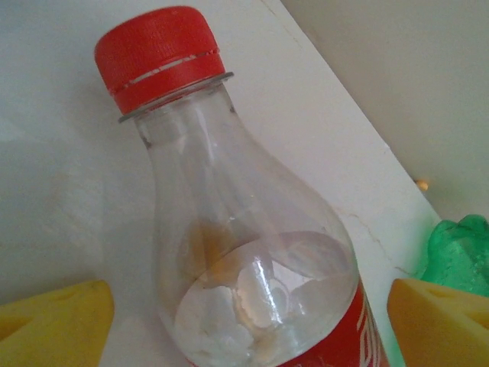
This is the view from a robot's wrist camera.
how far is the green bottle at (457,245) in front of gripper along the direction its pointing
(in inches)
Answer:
4.5 in.
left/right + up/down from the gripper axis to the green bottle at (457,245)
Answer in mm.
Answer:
Right: 157 mm; down: 67 mm.
